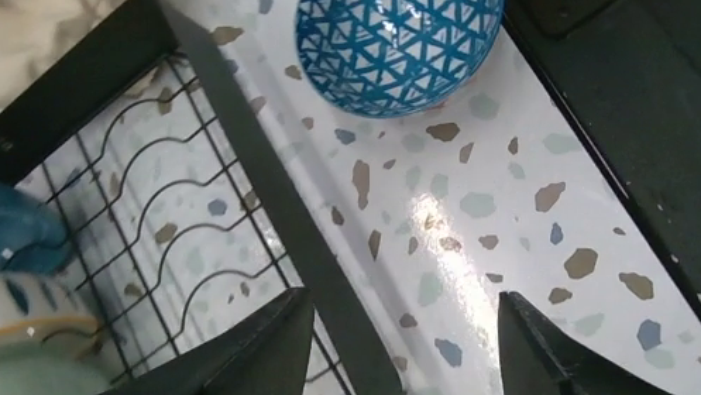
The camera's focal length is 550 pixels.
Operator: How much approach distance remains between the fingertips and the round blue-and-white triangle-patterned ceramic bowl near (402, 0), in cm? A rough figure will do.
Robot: 24 centimeters
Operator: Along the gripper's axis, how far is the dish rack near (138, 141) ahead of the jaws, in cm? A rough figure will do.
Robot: 23 centimeters
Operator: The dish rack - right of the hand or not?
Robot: no
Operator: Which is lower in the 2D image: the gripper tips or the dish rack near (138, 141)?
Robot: the gripper tips
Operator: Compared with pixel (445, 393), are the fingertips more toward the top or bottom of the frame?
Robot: top
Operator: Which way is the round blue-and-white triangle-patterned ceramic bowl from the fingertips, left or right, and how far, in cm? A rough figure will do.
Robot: left 1 centimeter
